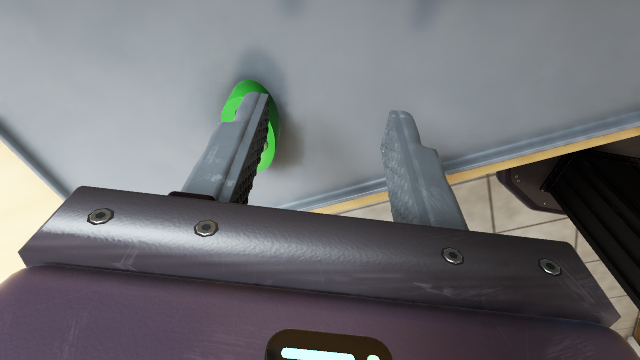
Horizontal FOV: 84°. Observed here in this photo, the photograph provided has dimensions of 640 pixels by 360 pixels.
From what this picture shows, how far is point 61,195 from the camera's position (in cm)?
24.6

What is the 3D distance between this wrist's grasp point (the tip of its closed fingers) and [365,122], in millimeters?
59

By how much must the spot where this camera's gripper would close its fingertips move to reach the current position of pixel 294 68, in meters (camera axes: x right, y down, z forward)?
(-0.017, -0.035, 0.034)

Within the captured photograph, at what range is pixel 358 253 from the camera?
0.07m

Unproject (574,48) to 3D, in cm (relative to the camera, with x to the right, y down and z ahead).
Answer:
(13.2, -6.8, 18.5)

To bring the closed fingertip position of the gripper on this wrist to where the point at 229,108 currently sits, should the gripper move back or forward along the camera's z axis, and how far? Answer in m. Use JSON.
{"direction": "forward", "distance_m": 0.024}

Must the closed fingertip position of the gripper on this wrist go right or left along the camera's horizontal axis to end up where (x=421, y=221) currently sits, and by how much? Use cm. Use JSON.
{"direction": "right", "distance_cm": 2.5}

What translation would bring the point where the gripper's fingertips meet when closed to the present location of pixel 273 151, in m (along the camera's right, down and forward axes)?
(-0.029, 0.010, 0.040)

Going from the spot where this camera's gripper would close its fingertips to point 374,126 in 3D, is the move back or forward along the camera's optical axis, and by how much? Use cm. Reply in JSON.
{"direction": "forward", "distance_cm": 5.4}

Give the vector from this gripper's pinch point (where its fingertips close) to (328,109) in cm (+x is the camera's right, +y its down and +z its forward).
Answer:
(0.2, -1.5, 4.8)

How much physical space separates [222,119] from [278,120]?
33mm

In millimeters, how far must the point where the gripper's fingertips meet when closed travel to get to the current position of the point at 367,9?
63

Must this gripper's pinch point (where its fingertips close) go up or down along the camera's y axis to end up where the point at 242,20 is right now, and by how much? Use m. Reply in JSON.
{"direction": "up", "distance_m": 0.054}

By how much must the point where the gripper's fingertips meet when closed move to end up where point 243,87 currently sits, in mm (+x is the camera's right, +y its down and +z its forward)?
(-44, -23, 29)

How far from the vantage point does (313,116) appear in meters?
0.21

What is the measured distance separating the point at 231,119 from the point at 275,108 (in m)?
0.03

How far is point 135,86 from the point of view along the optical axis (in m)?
0.20

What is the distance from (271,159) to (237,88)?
4.3 centimetres

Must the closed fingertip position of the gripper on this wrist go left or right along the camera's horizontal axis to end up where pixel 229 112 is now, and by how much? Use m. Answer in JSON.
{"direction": "left", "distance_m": 0.051}

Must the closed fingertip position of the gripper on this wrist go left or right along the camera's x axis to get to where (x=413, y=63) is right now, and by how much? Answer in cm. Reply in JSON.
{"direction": "right", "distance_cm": 4.7}
